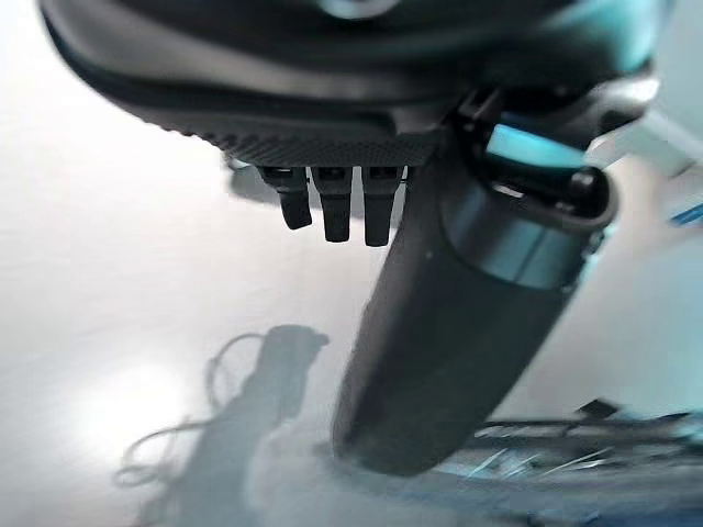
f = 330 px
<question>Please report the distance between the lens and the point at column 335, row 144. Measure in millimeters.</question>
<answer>Approx. 66mm.</answer>
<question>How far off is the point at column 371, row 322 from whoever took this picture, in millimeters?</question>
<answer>Approx. 64mm.</answer>
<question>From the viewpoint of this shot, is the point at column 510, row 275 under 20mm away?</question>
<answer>No.</answer>
